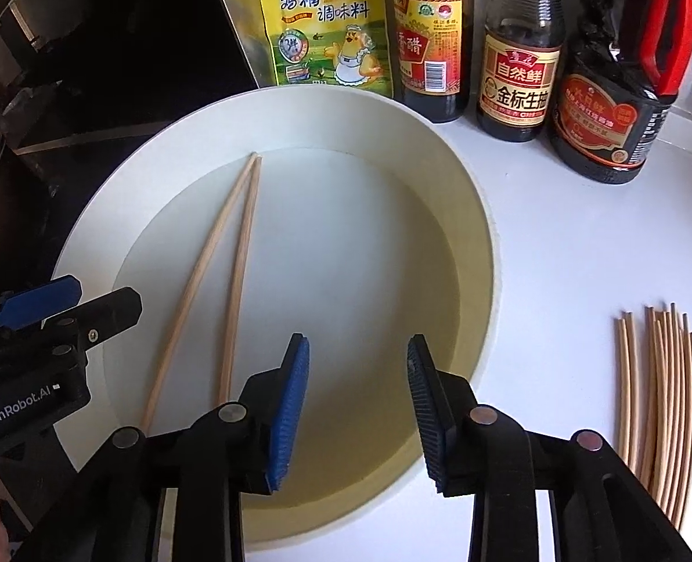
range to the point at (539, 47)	188 millimeters
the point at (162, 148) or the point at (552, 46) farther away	the point at (162, 148)
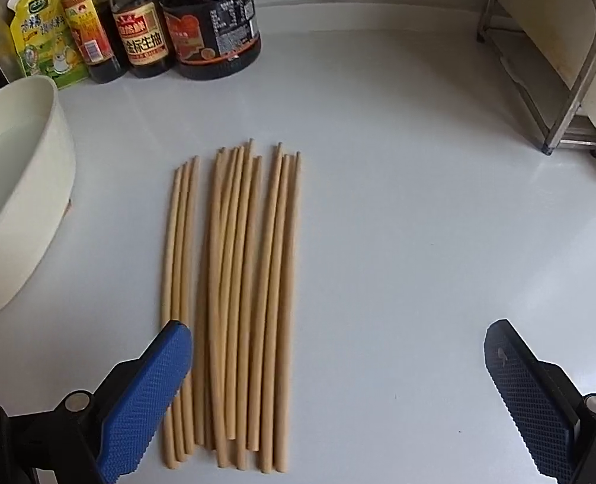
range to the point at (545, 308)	218 millimeters
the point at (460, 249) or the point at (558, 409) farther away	the point at (460, 249)
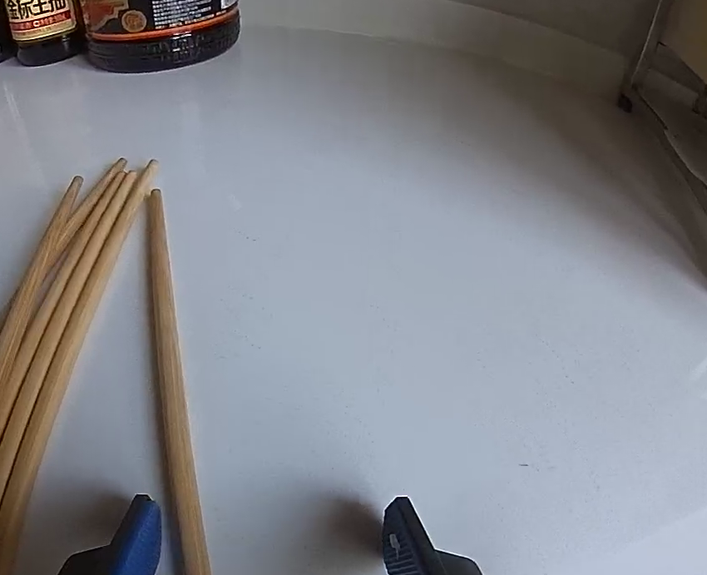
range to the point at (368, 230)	194 millimeters
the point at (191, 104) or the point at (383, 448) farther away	the point at (191, 104)
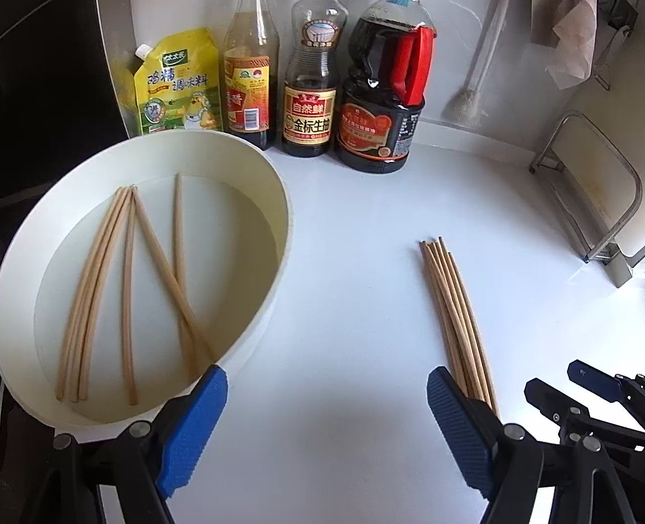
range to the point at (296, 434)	193 millimeters
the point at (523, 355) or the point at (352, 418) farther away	the point at (523, 355)
